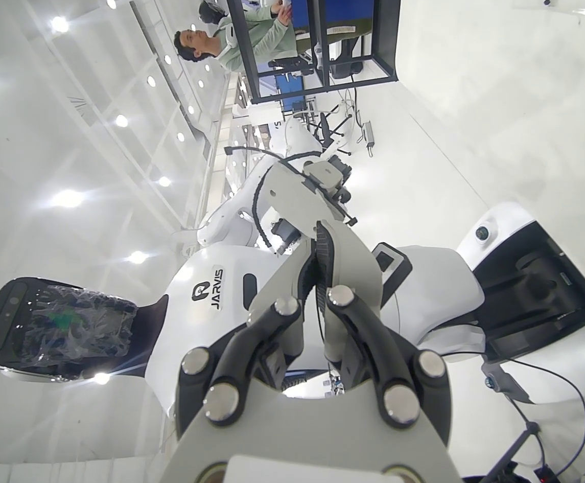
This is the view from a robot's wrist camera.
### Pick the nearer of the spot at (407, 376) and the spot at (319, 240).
the spot at (407, 376)

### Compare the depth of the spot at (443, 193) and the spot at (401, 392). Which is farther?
the spot at (443, 193)

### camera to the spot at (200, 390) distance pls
6.7 cm

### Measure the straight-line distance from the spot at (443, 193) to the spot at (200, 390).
180.6 cm

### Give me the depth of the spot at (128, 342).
42.5 cm

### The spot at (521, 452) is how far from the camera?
109.5 cm

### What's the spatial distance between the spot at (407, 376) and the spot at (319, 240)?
6.8 cm

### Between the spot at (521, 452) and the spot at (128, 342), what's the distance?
186.8 cm

